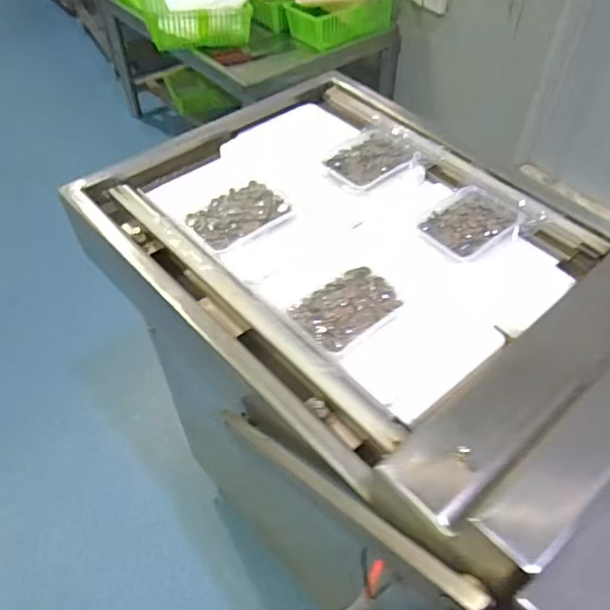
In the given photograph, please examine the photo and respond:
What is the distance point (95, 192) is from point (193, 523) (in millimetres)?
820

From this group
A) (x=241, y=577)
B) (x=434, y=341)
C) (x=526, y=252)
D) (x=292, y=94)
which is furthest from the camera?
(x=241, y=577)

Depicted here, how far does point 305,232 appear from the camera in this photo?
32.06 inches

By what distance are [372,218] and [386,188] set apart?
6.9 centimetres

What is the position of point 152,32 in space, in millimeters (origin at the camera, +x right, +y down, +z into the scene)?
(-477, -854, 1799)

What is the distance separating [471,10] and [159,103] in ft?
4.261

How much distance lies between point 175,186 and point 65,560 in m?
0.948

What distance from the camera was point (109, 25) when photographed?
232.3cm

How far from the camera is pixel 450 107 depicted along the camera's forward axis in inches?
75.43

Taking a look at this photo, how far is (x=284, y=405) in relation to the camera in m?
0.609

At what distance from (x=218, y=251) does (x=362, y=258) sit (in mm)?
206

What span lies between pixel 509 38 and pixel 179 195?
1280mm

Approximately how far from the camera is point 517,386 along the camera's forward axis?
1.685 ft

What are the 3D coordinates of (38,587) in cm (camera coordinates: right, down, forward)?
(-60.7, 64.7, 123.7)

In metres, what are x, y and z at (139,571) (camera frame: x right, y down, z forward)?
(-0.383, 0.619, 1.247)

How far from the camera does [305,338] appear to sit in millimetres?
671

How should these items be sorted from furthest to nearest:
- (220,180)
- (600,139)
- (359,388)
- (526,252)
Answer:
(600,139), (220,180), (526,252), (359,388)

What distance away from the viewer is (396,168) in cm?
89.6

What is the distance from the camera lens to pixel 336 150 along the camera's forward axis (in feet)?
3.118

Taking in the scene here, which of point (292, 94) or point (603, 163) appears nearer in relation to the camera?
point (292, 94)

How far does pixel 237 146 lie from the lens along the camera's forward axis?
99.2 centimetres

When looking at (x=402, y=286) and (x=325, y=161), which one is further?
(x=325, y=161)

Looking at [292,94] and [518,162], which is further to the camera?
[518,162]
